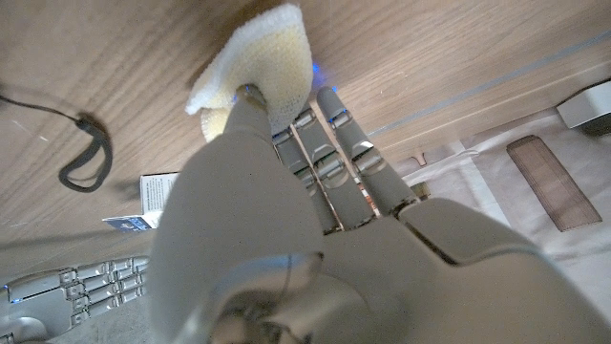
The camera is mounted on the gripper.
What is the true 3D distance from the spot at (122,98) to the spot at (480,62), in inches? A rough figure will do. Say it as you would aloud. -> eight inches
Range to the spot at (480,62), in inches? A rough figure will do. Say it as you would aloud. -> six inches
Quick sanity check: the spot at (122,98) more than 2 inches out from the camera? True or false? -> true
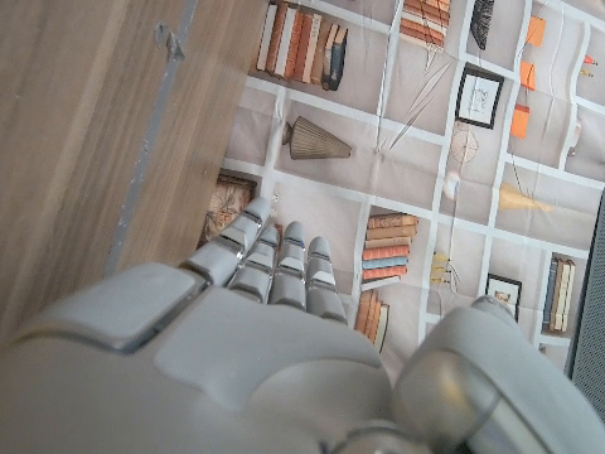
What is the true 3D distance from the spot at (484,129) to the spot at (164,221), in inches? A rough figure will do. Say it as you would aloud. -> twenty-five inches
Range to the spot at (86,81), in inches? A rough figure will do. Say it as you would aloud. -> seven inches
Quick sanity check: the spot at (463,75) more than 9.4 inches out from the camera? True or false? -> true
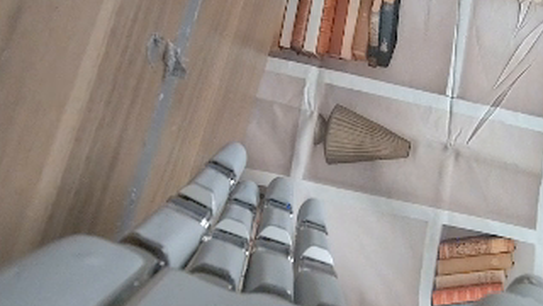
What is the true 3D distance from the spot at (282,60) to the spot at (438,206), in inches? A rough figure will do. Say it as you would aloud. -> eleven inches
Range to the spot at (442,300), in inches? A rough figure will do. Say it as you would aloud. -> nineteen inches
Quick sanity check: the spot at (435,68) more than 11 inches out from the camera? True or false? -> true
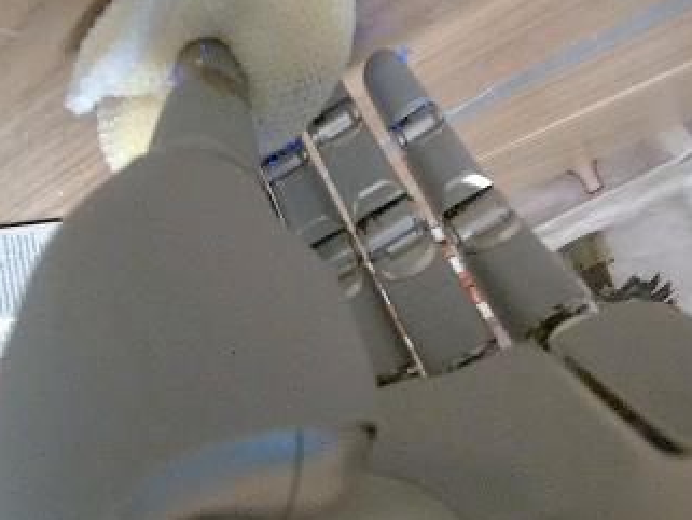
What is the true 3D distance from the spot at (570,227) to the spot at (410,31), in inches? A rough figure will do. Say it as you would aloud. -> fourteen inches
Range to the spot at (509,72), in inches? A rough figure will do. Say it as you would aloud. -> nine inches
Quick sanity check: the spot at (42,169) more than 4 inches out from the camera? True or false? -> true
